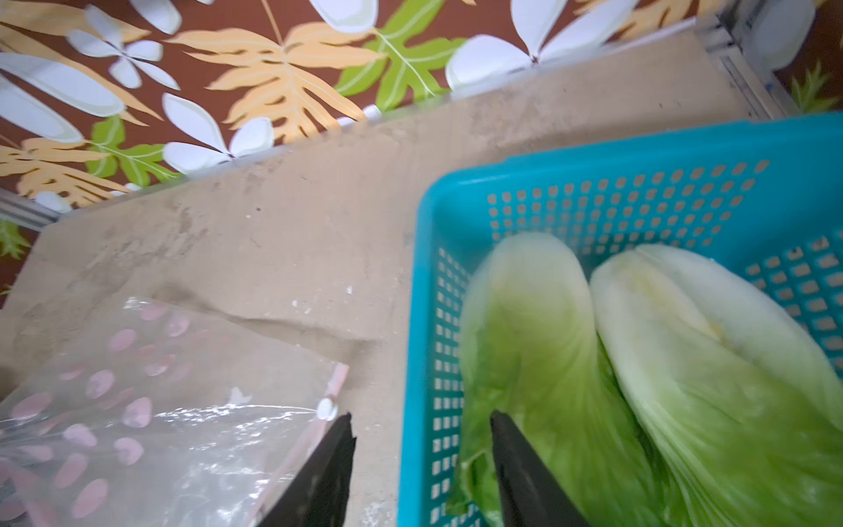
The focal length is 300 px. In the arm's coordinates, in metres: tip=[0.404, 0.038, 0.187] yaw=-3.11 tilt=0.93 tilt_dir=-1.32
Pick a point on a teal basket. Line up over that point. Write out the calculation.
Teal basket: pixel (733, 193)
Spot straight below the gripper: (482, 419)
Gap right in the picture ~ 0.182 m
Gap up in the picture ~ 0.127 m
Picture right, in the arm's axes = (cos(yaw), sin(yaw)) = (cos(-3.11), sin(-3.11)) = (-1.000, -0.032)
Picture up, in the arm's axes = (-sin(yaw), cos(yaw)) = (0.032, -1.000)
Move = gap right * picture right + gap up * picture up = 0.182 * (-1.000, -0.032) + 0.127 * (0.032, -1.000) = (-0.178, -0.133) m
Goal = tip + move = (0.404, 0.038) + (-0.178, -0.133) = (0.226, -0.095) m
Distance to move = sqrt((-0.178)**2 + (-0.133)**2) = 0.222 m
Lined up before the move (within 0.02 m)? 0.222 >= 0.02, so no
